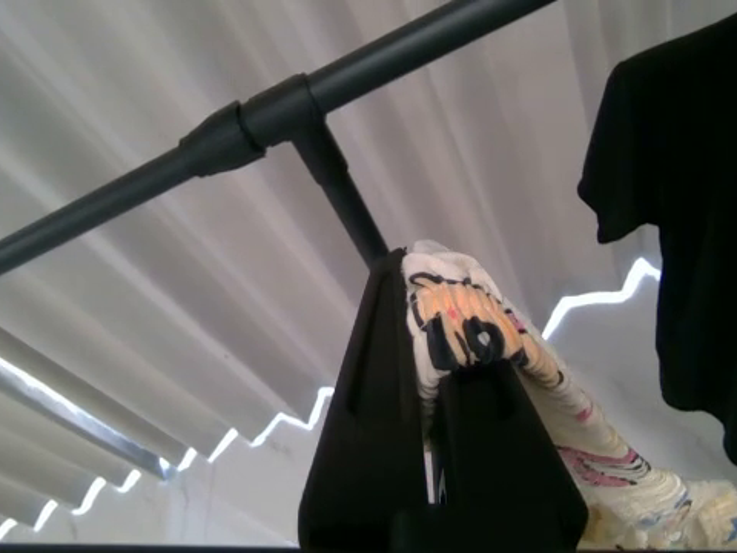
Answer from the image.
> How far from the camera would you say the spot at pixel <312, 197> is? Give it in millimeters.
roughly 1047 mm
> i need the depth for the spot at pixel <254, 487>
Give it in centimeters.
roughly 145.4 cm
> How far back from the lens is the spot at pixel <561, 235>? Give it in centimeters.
roughly 124.8 cm
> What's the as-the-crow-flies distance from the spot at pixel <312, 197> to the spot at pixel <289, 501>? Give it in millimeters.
roughly 867 mm
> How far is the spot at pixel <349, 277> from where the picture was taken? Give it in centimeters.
roughly 121.9 cm
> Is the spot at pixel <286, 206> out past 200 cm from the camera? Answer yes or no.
no
